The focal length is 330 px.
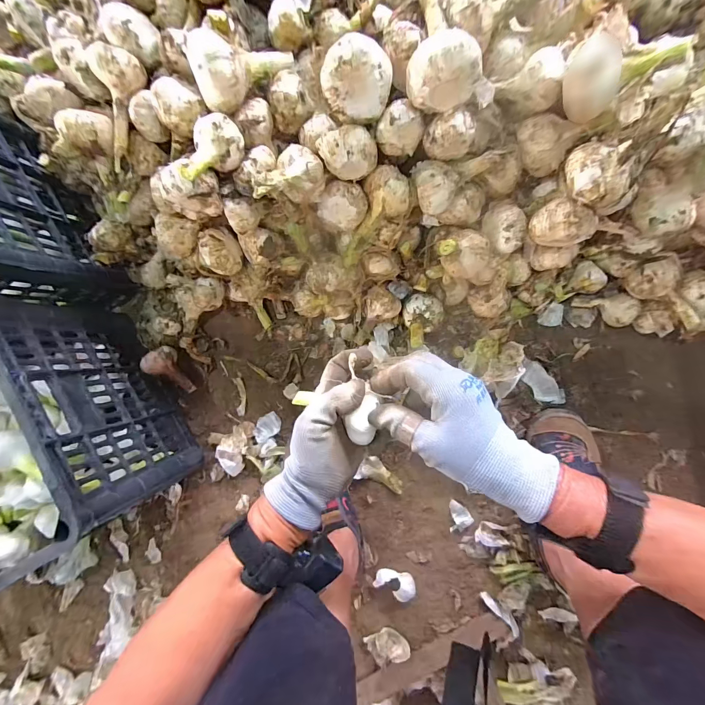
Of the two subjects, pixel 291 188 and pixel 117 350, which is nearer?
pixel 291 188

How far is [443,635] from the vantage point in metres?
0.505

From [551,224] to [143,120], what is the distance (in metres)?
0.436

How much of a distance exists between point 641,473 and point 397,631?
1.386ft

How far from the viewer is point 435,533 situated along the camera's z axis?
0.511 metres

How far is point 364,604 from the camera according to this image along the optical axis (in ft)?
1.706

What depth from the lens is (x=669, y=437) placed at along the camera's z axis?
0.443m

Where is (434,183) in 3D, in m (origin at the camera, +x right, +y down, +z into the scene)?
(0.085, -0.176, 0.347)

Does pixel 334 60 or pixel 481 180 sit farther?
pixel 481 180

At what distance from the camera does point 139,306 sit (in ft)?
1.883

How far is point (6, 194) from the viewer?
1.416 feet

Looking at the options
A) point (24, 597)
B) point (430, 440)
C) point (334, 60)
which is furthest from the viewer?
point (24, 597)

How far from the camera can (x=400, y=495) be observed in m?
0.509

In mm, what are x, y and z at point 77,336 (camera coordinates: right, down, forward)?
(-393, -23, 476)

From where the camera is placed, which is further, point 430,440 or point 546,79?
point 546,79

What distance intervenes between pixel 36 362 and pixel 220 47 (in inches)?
15.53

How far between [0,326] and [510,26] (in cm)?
63.6

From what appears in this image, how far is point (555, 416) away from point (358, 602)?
408 millimetres

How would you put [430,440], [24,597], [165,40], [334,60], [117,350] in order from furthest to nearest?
1. [24,597]
2. [117,350]
3. [165,40]
4. [334,60]
5. [430,440]

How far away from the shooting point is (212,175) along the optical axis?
347mm

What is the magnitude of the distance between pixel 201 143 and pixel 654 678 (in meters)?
0.541

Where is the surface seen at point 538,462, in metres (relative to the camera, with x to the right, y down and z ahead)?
(0.136, 0.081, 0.244)

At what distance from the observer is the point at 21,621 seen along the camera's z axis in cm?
63.8
